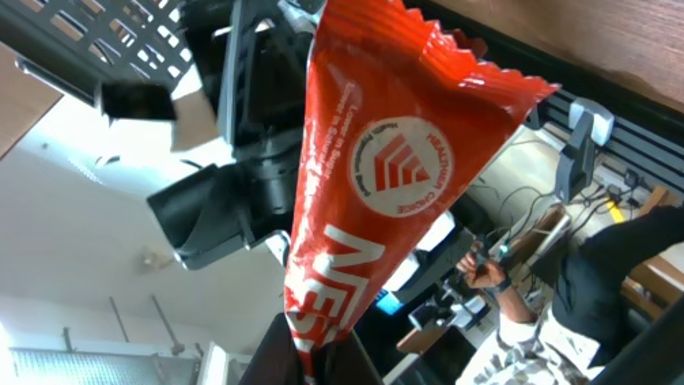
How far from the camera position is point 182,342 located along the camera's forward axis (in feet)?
11.104

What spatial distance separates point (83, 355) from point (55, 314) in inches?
13.71

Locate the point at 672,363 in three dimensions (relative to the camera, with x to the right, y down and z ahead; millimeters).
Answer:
(173, 89, 247)

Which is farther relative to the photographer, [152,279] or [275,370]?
[152,279]

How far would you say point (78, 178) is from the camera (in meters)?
2.426

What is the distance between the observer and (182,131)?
25.8cm

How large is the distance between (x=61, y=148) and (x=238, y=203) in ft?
8.049

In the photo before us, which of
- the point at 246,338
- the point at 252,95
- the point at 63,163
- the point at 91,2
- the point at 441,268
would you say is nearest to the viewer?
the point at 252,95

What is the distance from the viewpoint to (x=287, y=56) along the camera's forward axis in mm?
210

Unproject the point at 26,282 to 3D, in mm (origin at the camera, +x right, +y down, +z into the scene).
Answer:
(-1869, 534, 2499)

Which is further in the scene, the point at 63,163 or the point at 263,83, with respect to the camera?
the point at 63,163

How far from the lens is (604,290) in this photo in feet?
2.267

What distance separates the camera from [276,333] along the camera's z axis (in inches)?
3.15

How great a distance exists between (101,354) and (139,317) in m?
0.530

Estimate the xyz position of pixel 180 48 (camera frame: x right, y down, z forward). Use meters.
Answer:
(-0.153, -0.136, 0.400)

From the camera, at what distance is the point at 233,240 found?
33.5 cm

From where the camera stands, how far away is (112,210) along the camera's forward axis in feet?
8.729

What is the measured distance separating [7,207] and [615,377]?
2.784 m

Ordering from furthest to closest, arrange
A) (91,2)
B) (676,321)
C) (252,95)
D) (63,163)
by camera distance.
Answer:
(63,163) > (91,2) > (676,321) > (252,95)

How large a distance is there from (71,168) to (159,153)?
100.36 inches

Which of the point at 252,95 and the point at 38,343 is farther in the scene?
the point at 38,343

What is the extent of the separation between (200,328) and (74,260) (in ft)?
4.223

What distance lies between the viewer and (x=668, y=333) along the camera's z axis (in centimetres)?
25.2
